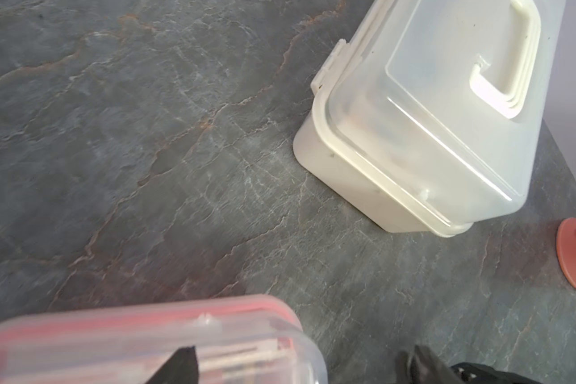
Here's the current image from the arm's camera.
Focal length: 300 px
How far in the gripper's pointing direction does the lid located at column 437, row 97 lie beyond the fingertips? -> About 123 mm, forward only.
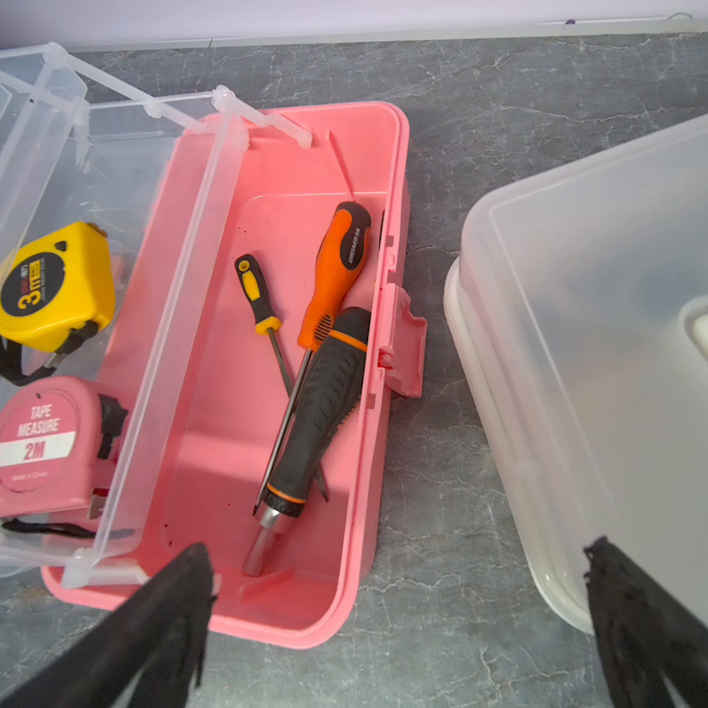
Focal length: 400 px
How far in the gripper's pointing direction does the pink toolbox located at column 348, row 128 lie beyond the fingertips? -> About 229 mm, forward only.
